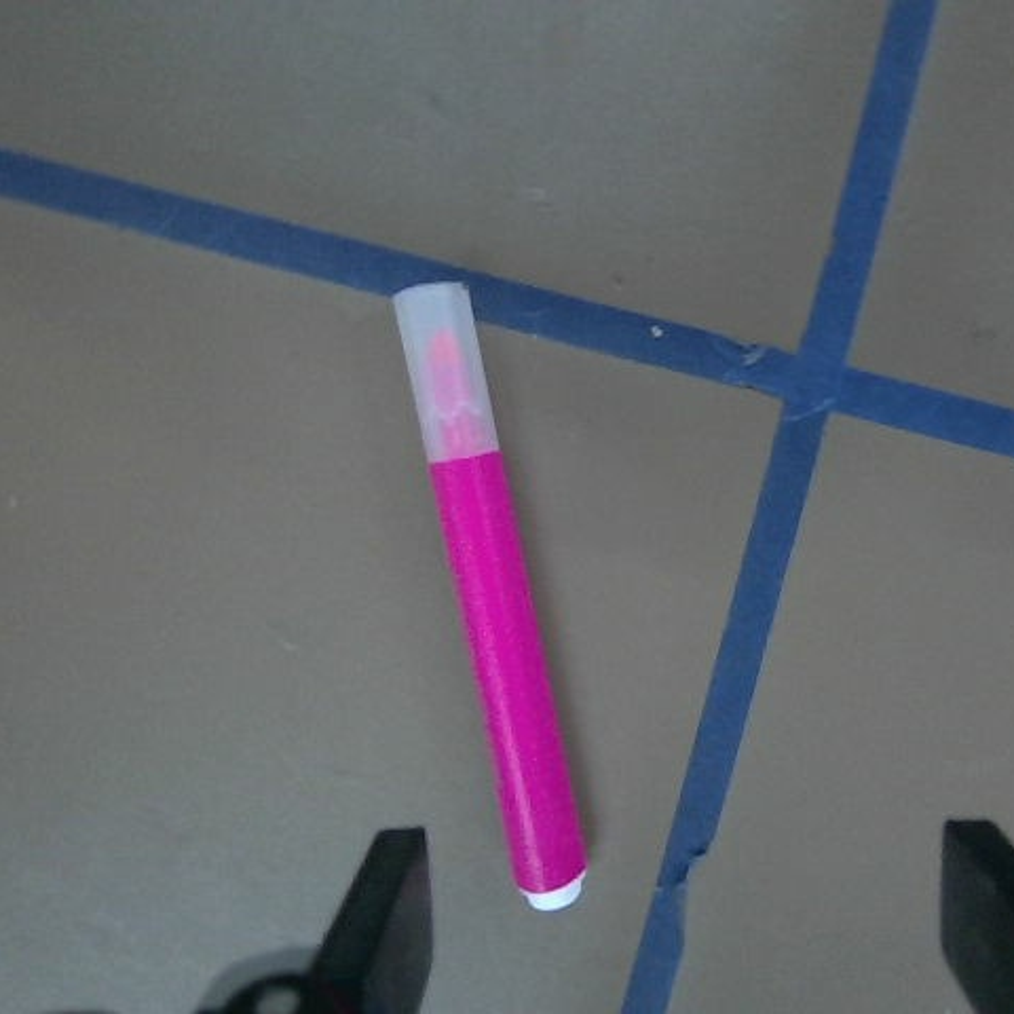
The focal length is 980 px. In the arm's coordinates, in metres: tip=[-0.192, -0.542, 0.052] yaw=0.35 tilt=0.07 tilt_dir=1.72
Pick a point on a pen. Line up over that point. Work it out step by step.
Pen: at (442, 353)
Spot straight below the gripper: (660, 758)
Gap right in the image: about -0.042 m
Gap up in the image: about 0.089 m
Image right, in the arm's axes = (cos(yaw), sin(yaw)) = (cos(0.35), sin(0.35)) = (0.939, 0.343)
Image up, in the arm's axes = (-sin(yaw), cos(yaw)) = (-0.343, 0.939)
Move = gap right * image right + gap up * image up = -0.042 * (0.939, 0.343) + 0.089 * (-0.343, 0.939) = (-0.070, 0.069) m
New position = tip + move = (-0.192, -0.542) + (-0.070, 0.069) = (-0.262, -0.473) m
Distance to move = sqrt((-0.070)^2 + 0.069^2) = 0.098 m
Already lined up (within 0.02 m)? 0.098 >= 0.02, so no
